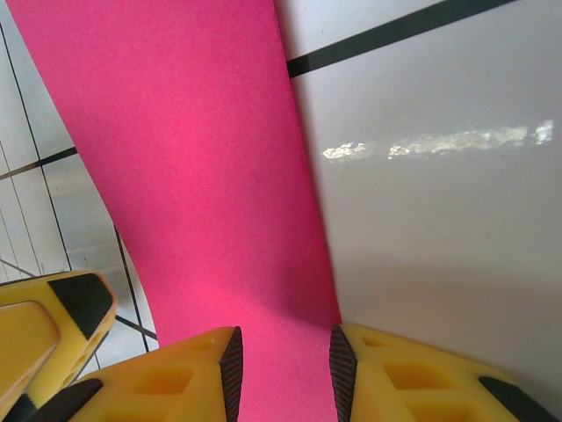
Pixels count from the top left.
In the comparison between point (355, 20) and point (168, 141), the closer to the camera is point (355, 20).
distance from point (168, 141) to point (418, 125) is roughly 76 mm
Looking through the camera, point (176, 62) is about 96 mm away.
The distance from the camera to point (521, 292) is 62 mm.
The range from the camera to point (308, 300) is 95 mm.
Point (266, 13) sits 79 mm from the camera.
